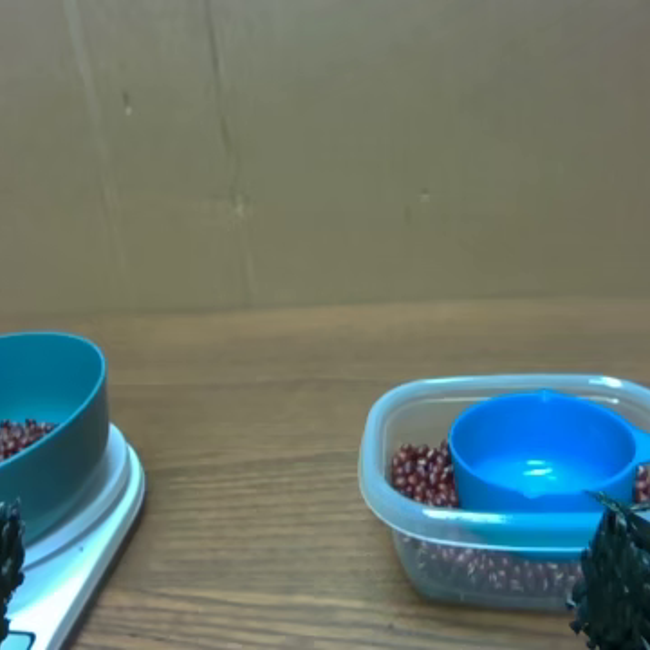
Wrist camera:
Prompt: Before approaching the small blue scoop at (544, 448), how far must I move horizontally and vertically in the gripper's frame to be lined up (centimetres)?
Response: 12.9 cm to the right and 12.7 cm down.

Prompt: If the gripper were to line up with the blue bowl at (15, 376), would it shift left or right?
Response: Left.

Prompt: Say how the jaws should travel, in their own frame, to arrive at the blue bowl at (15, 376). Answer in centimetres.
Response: 20.1 cm to the left, 12.6 cm down and 27.1 cm forward.

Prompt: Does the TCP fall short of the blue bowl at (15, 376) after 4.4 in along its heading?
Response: Yes.

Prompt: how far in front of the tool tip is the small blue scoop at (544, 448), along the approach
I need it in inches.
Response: 7.6 in.

